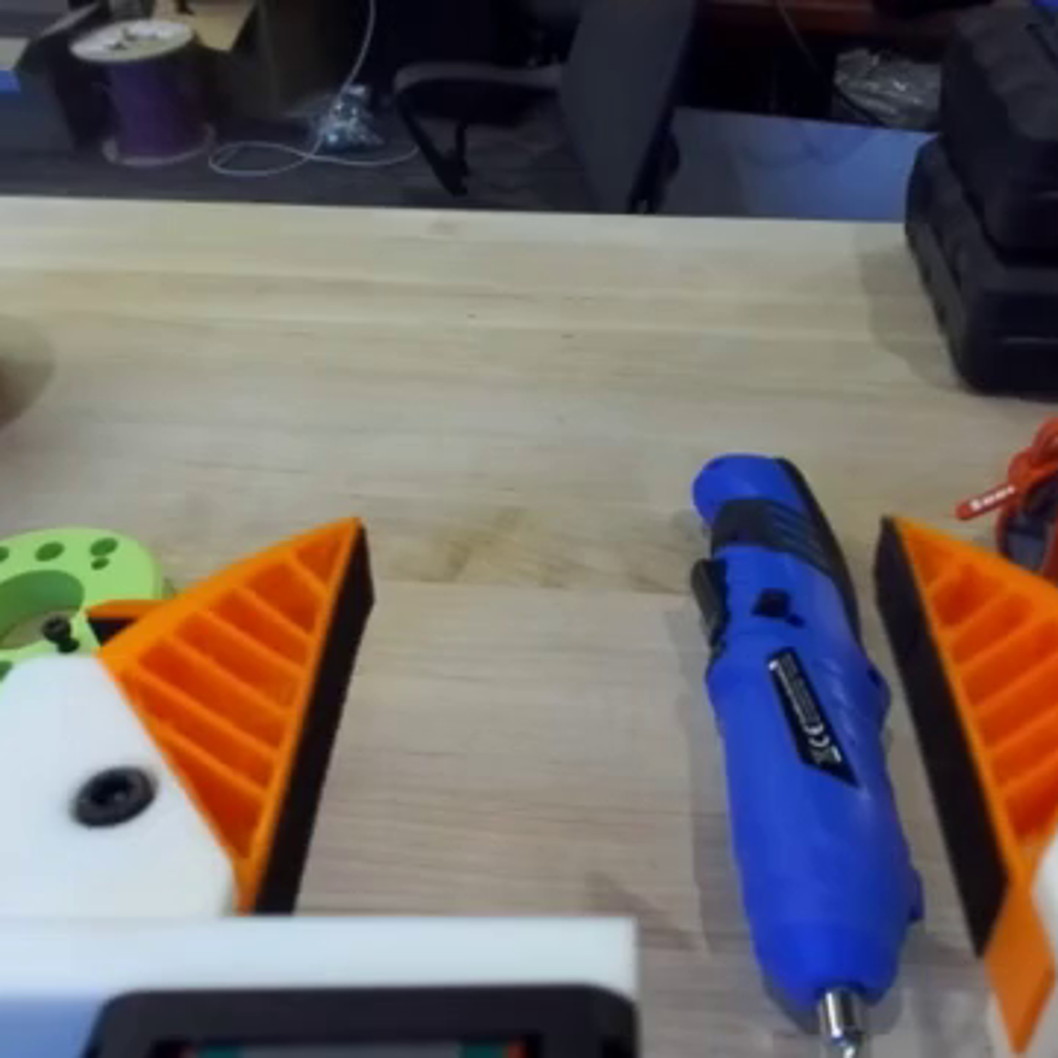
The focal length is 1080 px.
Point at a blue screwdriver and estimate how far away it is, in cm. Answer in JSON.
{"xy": [794, 686], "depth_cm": 31.3}
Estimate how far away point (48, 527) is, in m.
0.427
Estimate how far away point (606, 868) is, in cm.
31.6
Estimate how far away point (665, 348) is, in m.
0.528
